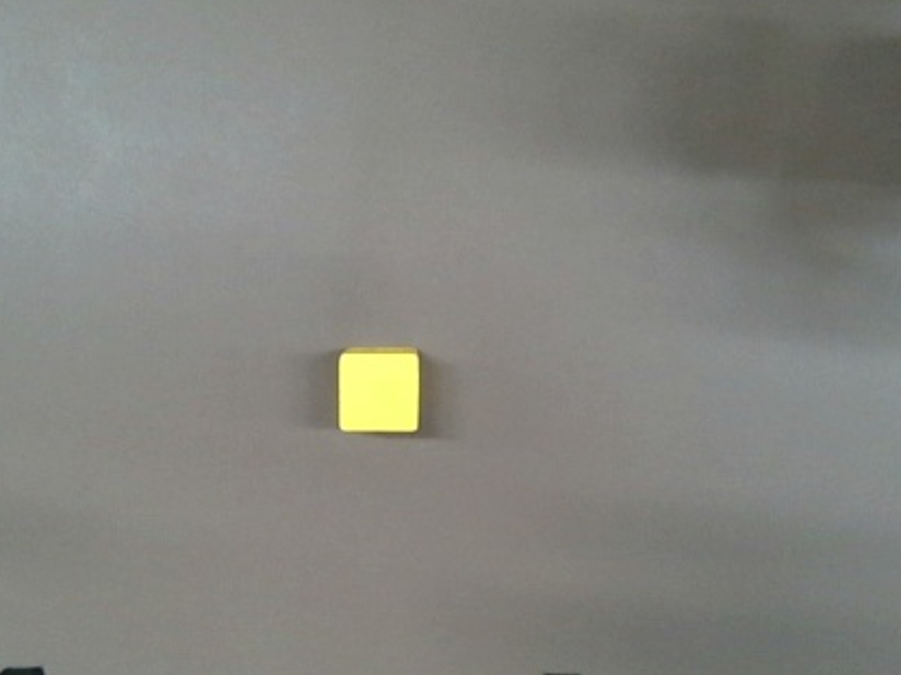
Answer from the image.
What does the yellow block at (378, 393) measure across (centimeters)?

5.3 cm.

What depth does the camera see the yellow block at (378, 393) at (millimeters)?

533 mm.

